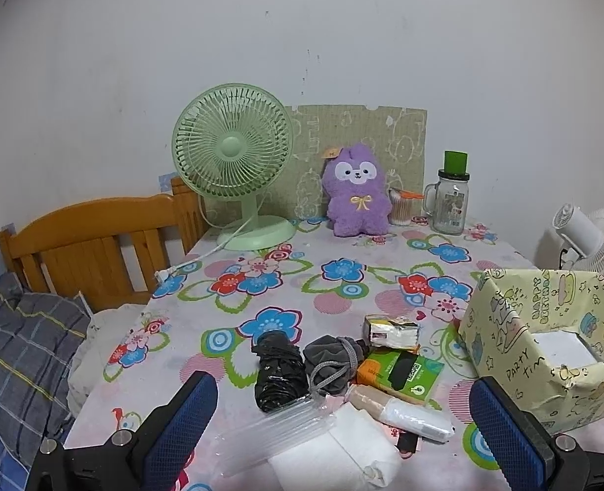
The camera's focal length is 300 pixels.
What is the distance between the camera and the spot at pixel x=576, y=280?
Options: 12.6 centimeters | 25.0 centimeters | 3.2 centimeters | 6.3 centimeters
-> 25.0 centimeters
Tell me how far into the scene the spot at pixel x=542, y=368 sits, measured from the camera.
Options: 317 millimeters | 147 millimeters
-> 147 millimeters
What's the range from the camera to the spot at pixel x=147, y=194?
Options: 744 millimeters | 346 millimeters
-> 744 millimeters
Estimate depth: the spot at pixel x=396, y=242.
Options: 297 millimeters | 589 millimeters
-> 589 millimeters
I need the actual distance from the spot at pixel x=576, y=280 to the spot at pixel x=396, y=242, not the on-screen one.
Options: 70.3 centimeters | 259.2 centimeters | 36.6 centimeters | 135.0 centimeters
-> 36.6 centimeters
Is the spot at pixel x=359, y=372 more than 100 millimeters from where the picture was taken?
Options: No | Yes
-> Yes
